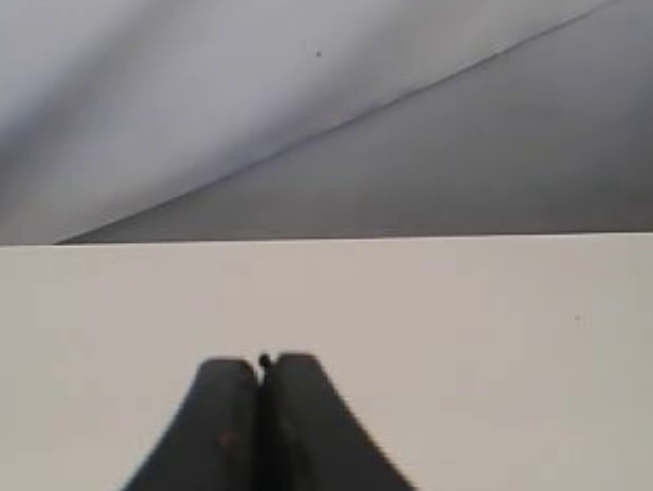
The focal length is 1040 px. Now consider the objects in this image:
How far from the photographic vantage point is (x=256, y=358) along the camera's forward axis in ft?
1.89

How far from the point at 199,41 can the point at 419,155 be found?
9.91 inches

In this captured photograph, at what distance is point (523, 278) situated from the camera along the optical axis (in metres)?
0.69

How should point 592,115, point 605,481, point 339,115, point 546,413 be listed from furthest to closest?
point 592,115 → point 339,115 → point 546,413 → point 605,481

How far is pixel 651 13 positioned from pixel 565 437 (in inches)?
24.60

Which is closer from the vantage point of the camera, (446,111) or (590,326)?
(590,326)

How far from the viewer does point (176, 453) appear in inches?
3.62

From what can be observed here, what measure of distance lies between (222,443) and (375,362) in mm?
487

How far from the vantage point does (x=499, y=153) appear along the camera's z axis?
3.428 feet

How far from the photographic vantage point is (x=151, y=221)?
3.139 feet

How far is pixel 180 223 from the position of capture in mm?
966

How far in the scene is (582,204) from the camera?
1.10 m

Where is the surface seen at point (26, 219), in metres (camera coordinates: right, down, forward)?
(-0.267, -0.023, 0.911)

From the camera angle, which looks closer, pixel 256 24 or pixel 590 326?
pixel 590 326

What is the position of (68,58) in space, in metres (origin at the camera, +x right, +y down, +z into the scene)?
(-0.218, -0.158, 0.860)

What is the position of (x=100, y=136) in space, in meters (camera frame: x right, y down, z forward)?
(-0.199, -0.095, 0.898)

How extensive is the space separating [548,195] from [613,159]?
7.6 cm

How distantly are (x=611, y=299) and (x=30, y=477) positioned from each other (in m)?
0.38

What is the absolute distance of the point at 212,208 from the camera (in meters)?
0.97

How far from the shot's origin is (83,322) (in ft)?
1.97

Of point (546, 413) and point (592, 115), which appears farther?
point (592, 115)

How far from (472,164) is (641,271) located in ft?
1.15

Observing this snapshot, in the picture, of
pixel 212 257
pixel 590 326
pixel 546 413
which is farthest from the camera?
pixel 212 257
